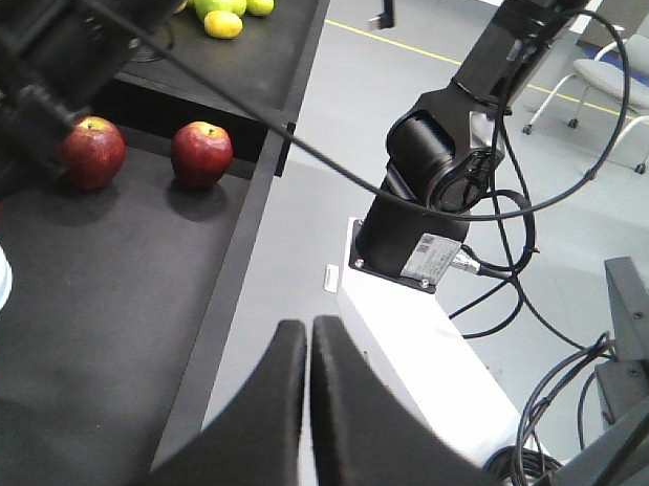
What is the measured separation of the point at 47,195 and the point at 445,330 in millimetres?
470

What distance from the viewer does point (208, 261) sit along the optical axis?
58.9 centimetres

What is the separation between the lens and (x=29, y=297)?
48.9 centimetres

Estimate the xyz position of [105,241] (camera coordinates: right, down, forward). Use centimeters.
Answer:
(-24.2, -0.2, 56.8)

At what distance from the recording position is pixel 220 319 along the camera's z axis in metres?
0.449

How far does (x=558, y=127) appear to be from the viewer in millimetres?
3237

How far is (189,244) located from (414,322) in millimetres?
276

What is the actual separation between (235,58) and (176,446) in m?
0.834

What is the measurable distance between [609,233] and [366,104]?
1.312 m

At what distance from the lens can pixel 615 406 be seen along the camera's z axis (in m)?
0.315

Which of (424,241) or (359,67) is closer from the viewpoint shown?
(424,241)

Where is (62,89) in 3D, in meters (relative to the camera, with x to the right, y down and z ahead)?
(-0.135, -0.080, 0.263)

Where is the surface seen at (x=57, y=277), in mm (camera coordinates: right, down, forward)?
(-267, 34, 515)

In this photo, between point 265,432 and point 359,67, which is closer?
point 265,432

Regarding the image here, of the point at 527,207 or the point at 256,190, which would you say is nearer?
the point at 527,207

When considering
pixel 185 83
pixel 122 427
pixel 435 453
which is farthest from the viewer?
pixel 185 83

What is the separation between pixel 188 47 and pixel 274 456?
1039mm

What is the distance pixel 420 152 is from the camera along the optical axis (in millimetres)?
464

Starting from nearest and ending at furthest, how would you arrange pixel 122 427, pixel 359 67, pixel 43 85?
pixel 43 85 < pixel 122 427 < pixel 359 67

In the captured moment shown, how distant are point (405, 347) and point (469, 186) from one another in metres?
0.150

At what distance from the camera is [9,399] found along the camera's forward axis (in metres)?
0.412

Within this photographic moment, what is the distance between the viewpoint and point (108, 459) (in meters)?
0.401

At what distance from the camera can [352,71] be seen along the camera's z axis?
117.93 inches
